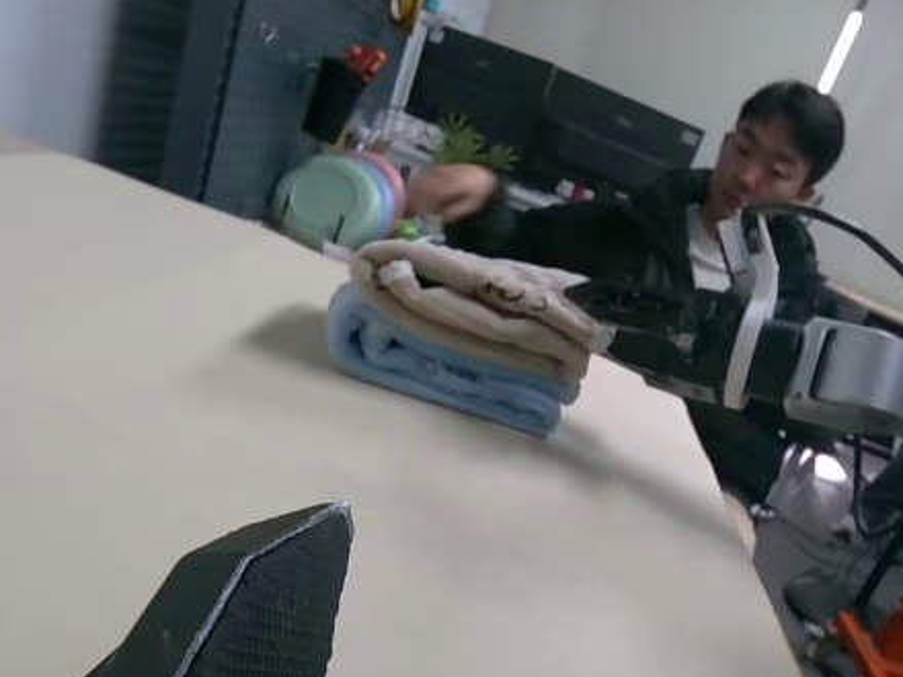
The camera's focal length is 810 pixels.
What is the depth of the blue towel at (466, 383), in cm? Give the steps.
Physical span ≈ 15.0 cm
Opposite edges: (330, 320), (557, 425)
Span in the image = √((557 - 330)² + (425 - 320)²) = 250 px
Distance = focal length · physical span / span in the image = 810 · 15.0 / 250 = 48.6 cm
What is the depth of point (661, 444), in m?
0.592
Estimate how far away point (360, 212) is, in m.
1.341
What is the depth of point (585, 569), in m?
0.366
